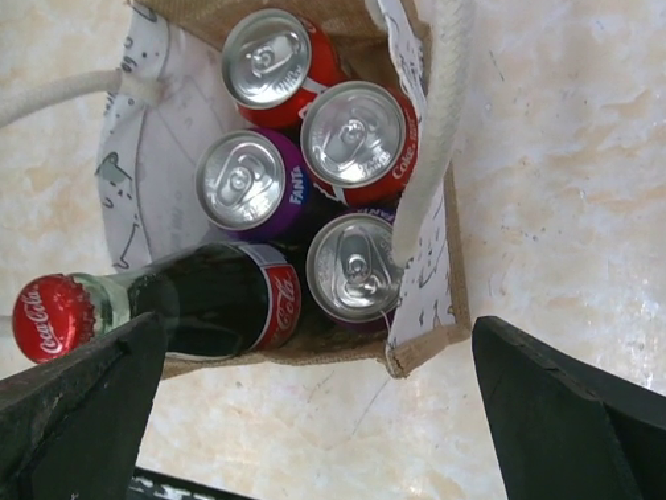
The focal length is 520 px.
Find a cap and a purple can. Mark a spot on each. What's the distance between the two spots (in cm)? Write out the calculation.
Cap: at (52, 311), depth ≈ 15.4 cm
Purple can: at (258, 193), depth ≈ 27.6 cm
Gap in the image plane ≈ 6.7 cm
Depth gap = 27.6 − 15.4 = 12.2 cm
Straight-line distance = √(gap in the image plane² + depth gap²) = √(6.7² + 12.2²) = 13.9 cm
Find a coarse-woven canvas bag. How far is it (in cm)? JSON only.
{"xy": [169, 106], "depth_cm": 30.7}
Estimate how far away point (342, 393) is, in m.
0.379
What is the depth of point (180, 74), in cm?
30.2
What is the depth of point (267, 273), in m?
0.256
